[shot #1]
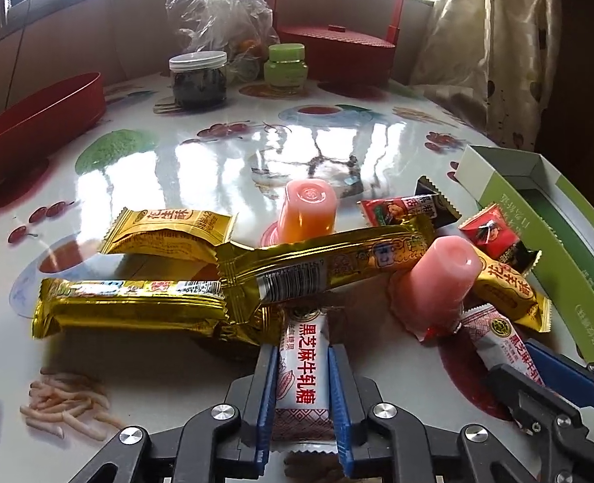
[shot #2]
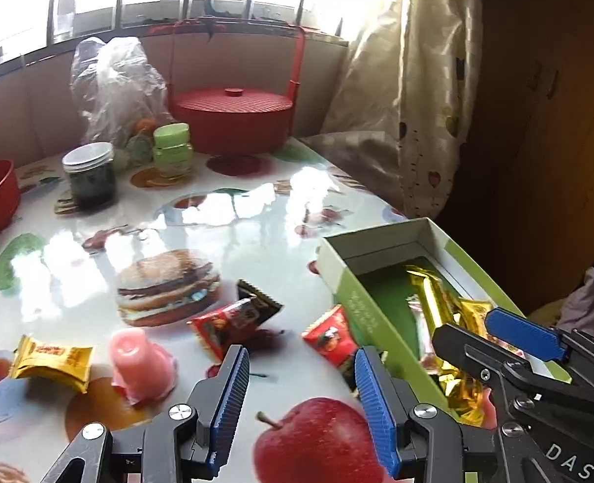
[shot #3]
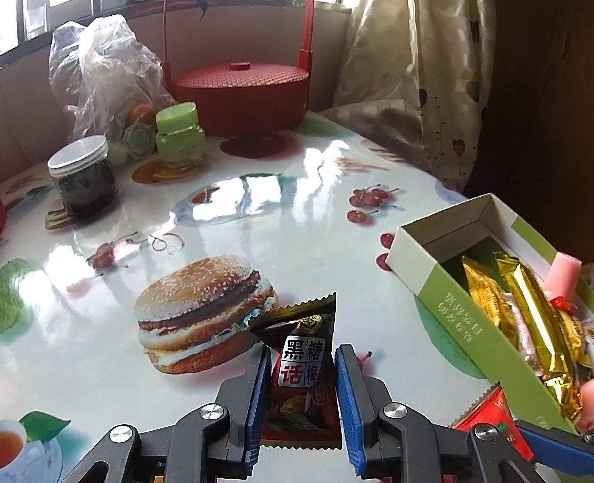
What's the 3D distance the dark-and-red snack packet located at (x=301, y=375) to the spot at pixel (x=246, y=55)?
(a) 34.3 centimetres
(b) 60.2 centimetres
(b)
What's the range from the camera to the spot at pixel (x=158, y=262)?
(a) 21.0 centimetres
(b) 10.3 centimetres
(a)
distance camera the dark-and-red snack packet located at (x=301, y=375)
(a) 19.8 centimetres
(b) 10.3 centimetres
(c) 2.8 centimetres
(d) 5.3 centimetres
(b)
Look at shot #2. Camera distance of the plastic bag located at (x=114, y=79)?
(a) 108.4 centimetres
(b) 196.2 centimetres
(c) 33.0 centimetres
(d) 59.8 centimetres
(c)
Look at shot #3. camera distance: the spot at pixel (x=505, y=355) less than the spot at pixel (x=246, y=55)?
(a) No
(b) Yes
(b)
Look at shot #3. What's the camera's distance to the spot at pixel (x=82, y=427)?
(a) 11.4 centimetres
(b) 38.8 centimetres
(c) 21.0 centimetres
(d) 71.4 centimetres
(a)
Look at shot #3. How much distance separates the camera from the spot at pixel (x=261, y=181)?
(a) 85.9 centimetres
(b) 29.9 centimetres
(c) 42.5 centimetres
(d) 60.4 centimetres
(b)
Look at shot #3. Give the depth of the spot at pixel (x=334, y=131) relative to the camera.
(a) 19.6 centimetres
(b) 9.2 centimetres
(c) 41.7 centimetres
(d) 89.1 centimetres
(c)
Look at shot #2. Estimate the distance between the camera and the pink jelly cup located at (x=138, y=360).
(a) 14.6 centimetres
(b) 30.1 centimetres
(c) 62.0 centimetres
(a)
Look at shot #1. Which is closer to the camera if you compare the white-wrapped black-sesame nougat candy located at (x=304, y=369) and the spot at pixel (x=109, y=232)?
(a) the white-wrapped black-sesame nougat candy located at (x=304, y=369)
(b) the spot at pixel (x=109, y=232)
(a)
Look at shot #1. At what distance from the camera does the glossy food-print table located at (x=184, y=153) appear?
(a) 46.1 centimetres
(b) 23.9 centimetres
(b)
